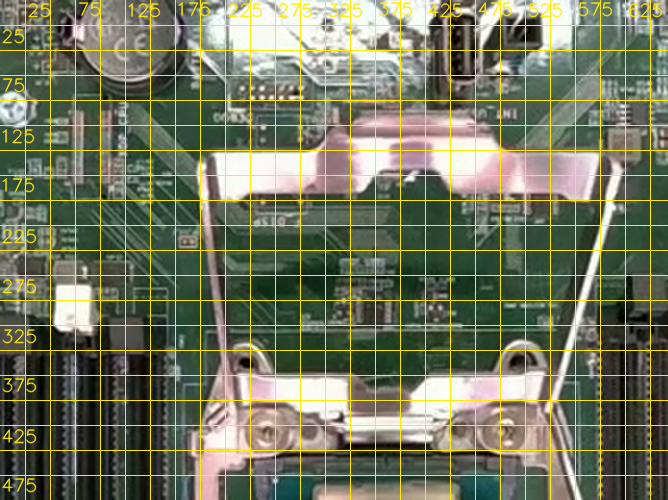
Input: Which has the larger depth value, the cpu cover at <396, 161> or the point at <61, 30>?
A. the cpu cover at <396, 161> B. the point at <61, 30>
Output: B.
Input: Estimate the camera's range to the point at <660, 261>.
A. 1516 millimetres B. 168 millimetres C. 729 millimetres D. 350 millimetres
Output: B.
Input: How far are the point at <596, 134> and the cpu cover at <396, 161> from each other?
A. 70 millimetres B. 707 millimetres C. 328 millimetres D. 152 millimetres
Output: A.
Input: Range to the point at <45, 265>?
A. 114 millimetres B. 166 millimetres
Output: B.
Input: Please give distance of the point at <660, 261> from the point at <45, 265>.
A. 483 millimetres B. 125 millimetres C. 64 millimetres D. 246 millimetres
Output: B.
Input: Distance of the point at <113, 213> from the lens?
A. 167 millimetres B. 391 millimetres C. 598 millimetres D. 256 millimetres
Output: A.
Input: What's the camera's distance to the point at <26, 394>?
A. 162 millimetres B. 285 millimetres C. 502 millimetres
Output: A.
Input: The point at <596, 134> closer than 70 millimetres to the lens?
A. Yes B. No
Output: B.
